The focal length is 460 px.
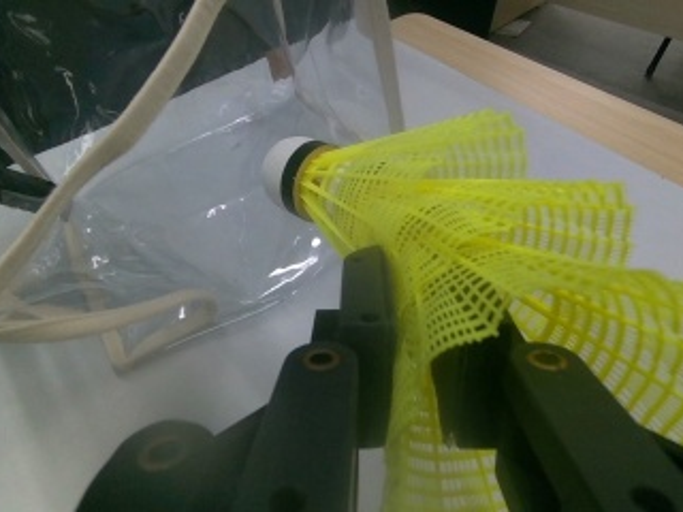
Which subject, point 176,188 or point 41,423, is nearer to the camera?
point 41,423

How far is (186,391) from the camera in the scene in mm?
276

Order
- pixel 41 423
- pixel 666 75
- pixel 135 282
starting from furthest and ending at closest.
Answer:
pixel 666 75
pixel 135 282
pixel 41 423

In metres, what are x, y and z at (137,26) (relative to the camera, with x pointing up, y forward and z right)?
(0.184, 0.378, -0.163)

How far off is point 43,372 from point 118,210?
14.1 cm

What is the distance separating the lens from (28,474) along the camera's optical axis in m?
0.26

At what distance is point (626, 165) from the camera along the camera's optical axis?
1.141ft

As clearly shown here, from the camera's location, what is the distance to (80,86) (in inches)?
15.87

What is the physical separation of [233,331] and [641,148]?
1.210ft

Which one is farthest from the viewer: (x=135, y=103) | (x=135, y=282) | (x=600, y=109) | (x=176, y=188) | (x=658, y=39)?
(x=658, y=39)

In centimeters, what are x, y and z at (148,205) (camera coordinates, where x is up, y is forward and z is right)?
(4.1, 38.5, -15.7)

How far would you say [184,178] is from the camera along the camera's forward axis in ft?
1.32

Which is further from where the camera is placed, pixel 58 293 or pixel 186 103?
pixel 186 103

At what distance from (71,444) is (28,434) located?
3.0 centimetres

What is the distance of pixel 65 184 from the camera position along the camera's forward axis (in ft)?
0.54

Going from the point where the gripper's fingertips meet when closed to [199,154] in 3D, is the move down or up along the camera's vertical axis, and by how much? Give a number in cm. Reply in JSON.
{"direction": "up", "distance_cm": 9.9}

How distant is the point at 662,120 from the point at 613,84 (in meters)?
1.40

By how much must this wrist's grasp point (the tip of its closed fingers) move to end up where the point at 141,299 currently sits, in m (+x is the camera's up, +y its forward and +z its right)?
(-0.021, 0.209, -0.150)

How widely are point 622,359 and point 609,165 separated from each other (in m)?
0.30

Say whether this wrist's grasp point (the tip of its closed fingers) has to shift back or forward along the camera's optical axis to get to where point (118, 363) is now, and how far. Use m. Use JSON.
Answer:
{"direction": "forward", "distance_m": 0.171}

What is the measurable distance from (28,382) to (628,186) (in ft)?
1.41

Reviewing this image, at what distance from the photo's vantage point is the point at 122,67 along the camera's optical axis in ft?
1.32

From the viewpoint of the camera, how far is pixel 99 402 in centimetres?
27.9

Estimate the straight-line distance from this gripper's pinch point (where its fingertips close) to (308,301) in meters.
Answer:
0.20

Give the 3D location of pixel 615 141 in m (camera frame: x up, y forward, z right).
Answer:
(0.101, 0.396, 0.243)

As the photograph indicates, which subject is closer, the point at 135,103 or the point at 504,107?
the point at 135,103

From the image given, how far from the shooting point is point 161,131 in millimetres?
452
